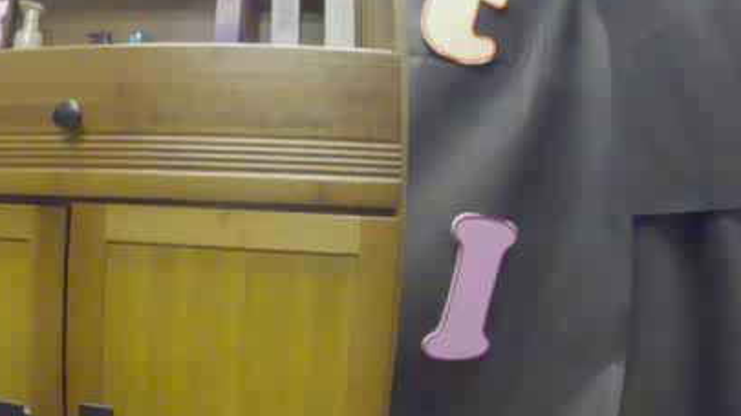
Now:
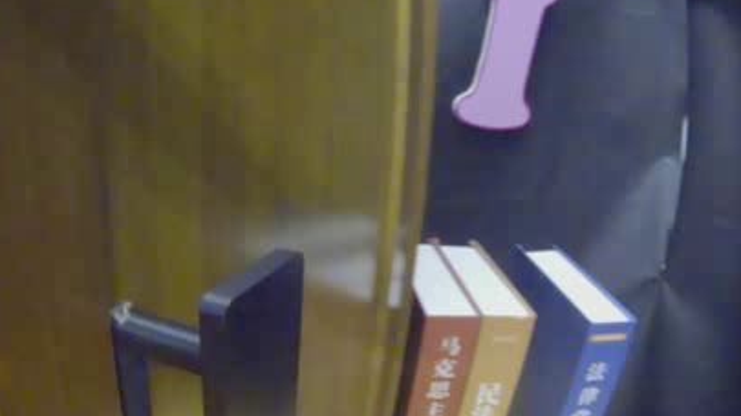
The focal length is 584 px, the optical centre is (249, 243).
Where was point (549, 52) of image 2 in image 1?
[507, 289]
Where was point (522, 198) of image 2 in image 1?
[482, 413]
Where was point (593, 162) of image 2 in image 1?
[545, 377]
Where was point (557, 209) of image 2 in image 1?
out of view
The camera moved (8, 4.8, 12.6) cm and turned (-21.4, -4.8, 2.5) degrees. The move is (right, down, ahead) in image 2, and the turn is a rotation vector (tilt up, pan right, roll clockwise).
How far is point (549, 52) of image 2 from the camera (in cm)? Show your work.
In image 1: (507, 289)
Lens distortion: too large to triangulate
Estimated depth ~ 82.4 cm
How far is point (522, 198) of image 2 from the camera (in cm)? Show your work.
In image 1: (482, 413)
Lens distortion: too large to triangulate
Estimated depth ~ 92.5 cm
